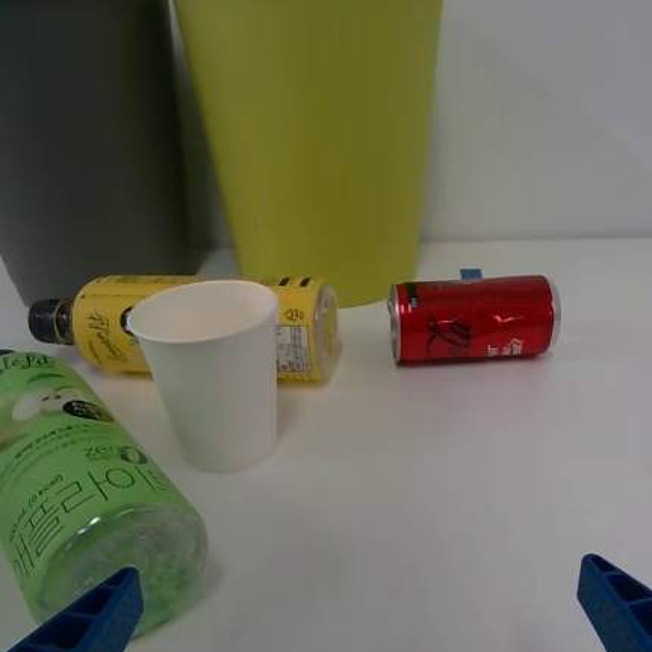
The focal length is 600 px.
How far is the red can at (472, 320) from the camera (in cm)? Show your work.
True size ≈ 10.6 cm
Endpoints: (391, 326), (558, 314)
Apparent size = √((558 - 391)² + (326 - 314)²) = 167 px
Distance from the camera = focal length · true size / apparent size = 600 · 10.6 / 167 = 38.1 cm
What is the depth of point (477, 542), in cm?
26.1
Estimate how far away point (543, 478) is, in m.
0.295
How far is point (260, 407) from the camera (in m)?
0.296
